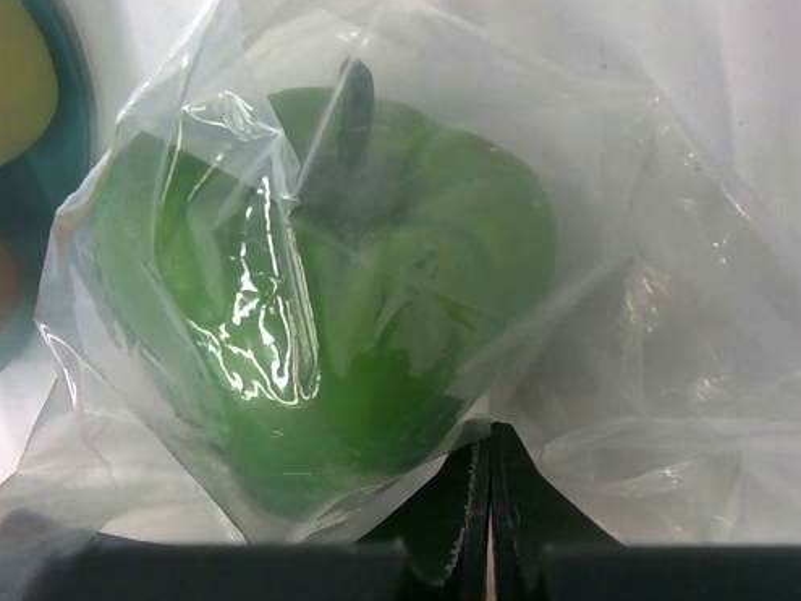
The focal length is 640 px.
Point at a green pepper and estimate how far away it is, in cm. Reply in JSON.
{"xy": [313, 334], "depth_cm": 10.1}
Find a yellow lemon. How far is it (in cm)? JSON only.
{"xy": [13, 72], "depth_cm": 17.6}
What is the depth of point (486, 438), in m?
0.13
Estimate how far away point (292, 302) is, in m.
0.10
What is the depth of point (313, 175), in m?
0.11
